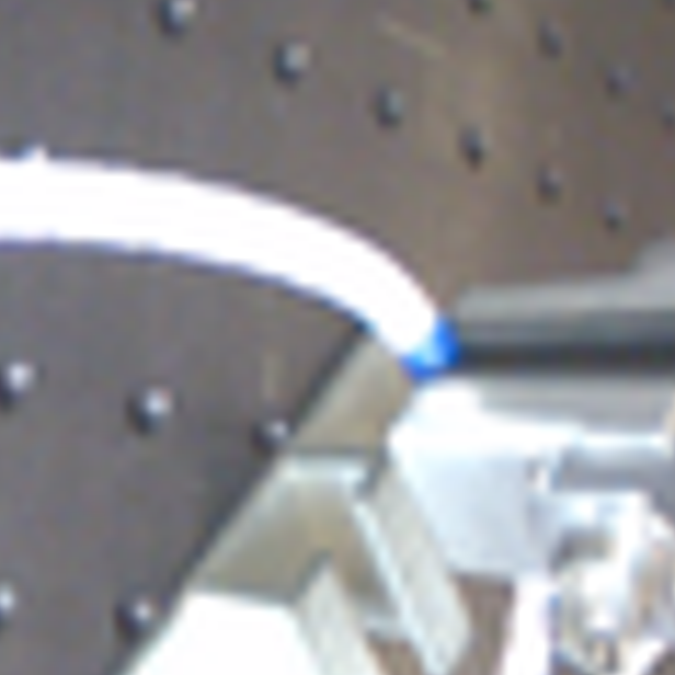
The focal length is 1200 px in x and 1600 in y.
<question>Point (x=280, y=280) and point (x=383, y=211): distance, in cm? Round it.</question>
<answer>3</answer>
<question>Point (x=211, y=165) and point (x=371, y=440): distance, in cm? Round it.</question>
<answer>5</answer>
<question>Point (x=154, y=268) and point (x=28, y=531): distance, in cm? Round it.</question>
<answer>4</answer>
<question>Where along the depth axis is point (x=154, y=268), counting from the camera, in cm? Round it.</question>
<answer>19</answer>
<question>How far away from the viewer does point (x=245, y=177) sit, in cm? Round it.</question>
<answer>20</answer>
<question>What's the range from the camera to point (x=383, y=211), in cm? Round it.</question>
<answer>22</answer>
<question>From where this photo was taken, how far away is point (x=28, y=531), in cm? Round it.</question>
<answer>17</answer>
<question>Depth estimate for point (x=371, y=440), please. In cm, please. Round it.</question>
<answer>21</answer>
